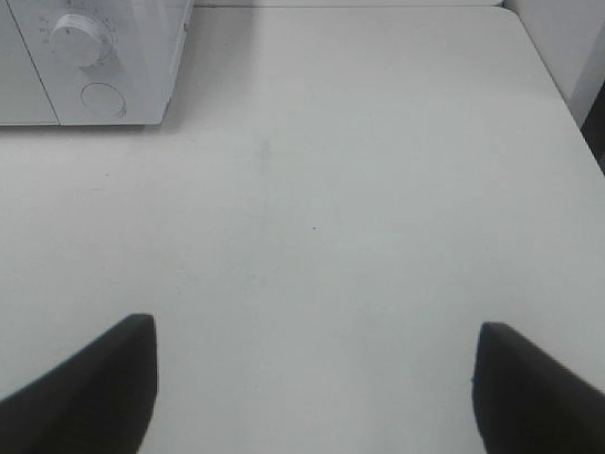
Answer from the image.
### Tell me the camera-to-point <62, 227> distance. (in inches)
18 in

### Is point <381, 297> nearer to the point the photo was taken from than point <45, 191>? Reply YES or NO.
YES

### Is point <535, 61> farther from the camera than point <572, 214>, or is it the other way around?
Point <535, 61>

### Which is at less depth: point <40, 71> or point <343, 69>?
Point <40, 71>

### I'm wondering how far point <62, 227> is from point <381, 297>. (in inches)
10 in

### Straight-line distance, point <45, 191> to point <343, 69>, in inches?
12 in

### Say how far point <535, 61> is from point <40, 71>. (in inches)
19 in

